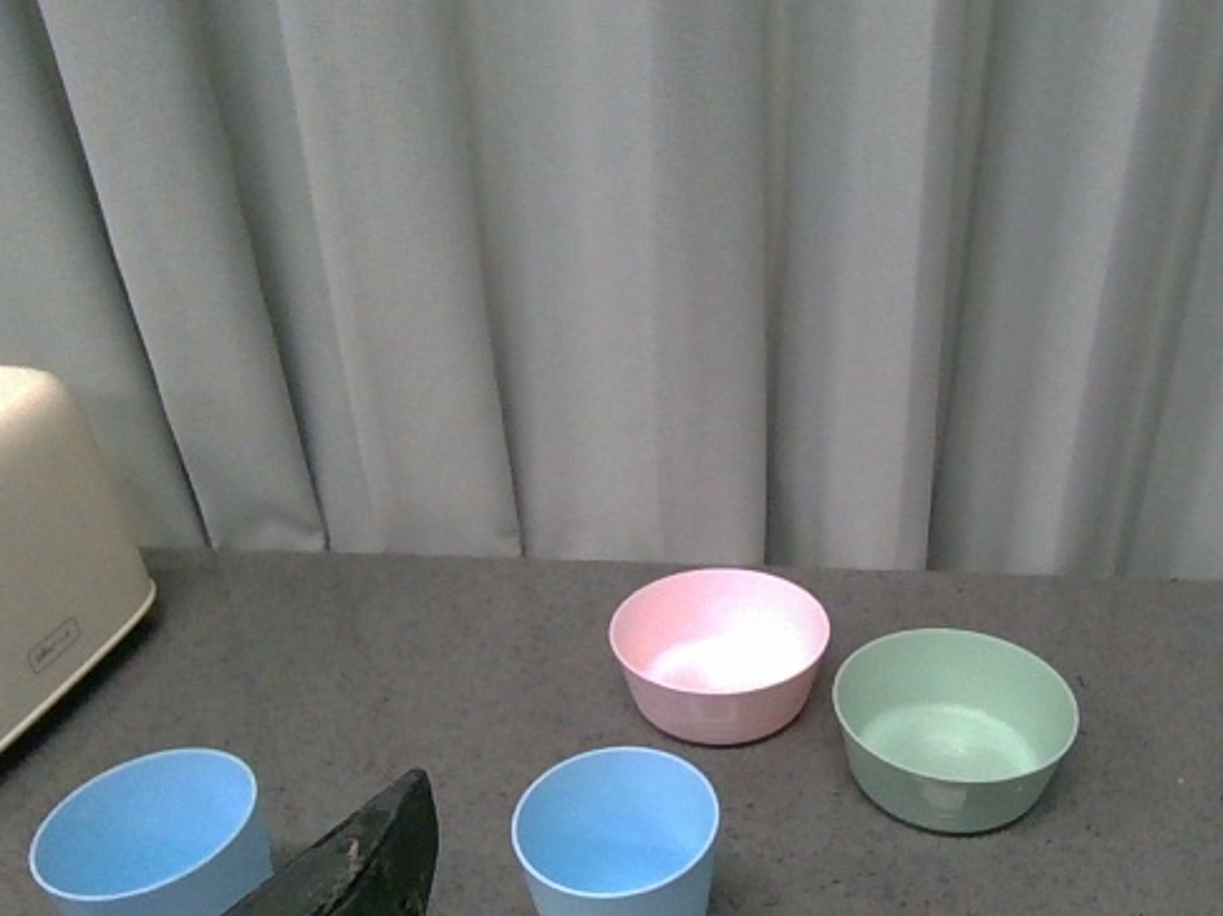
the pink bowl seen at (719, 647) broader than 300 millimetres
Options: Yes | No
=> No
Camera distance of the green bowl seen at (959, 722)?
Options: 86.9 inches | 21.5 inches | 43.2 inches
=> 21.5 inches
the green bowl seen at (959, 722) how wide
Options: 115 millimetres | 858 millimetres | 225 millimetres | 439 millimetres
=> 115 millimetres
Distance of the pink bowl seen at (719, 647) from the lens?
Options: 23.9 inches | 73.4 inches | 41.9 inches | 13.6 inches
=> 23.9 inches
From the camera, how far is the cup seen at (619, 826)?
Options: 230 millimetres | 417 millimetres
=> 417 millimetres
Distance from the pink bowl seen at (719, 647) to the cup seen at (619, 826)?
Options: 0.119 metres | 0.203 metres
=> 0.203 metres
